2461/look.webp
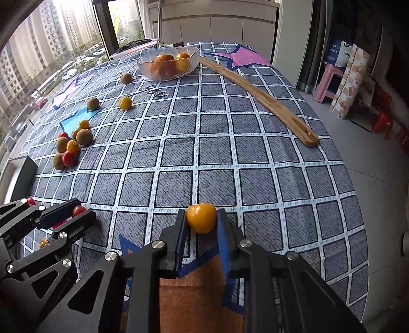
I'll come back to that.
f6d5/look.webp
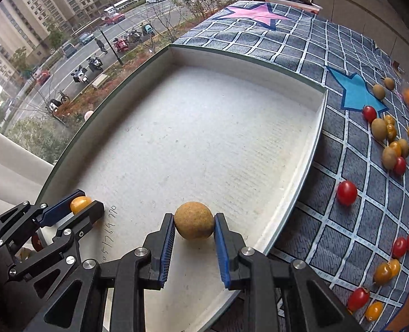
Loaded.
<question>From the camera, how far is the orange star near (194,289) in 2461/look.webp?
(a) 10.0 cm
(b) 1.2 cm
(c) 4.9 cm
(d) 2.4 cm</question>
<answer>a</answer>
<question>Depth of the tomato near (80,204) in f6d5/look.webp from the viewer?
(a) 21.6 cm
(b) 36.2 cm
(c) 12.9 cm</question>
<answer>c</answer>
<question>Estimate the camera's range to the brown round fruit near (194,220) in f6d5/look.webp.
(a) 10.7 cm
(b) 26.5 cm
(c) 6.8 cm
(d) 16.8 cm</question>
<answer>a</answer>
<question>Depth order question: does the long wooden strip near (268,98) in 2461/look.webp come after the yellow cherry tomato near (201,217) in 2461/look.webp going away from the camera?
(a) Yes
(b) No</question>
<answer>a</answer>
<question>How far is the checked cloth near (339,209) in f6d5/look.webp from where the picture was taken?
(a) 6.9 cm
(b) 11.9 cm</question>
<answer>b</answer>
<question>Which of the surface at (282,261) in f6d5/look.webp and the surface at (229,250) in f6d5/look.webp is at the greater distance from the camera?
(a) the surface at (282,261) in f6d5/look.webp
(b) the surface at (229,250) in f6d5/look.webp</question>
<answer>a</answer>
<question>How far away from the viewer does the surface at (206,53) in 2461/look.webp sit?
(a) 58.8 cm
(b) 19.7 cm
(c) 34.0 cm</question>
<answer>c</answer>
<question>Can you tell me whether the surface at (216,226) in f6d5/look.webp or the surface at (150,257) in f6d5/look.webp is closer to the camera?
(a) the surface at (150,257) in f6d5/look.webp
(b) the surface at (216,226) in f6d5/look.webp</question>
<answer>a</answer>
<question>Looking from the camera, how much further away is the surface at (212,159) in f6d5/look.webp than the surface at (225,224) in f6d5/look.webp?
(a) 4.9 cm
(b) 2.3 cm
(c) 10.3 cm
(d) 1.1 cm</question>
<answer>a</answer>
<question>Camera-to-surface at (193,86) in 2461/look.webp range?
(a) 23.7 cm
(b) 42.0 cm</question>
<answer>a</answer>
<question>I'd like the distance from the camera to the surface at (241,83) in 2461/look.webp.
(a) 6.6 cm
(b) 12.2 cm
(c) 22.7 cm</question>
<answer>c</answer>
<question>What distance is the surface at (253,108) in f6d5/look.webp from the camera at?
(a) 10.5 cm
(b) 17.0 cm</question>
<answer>b</answer>
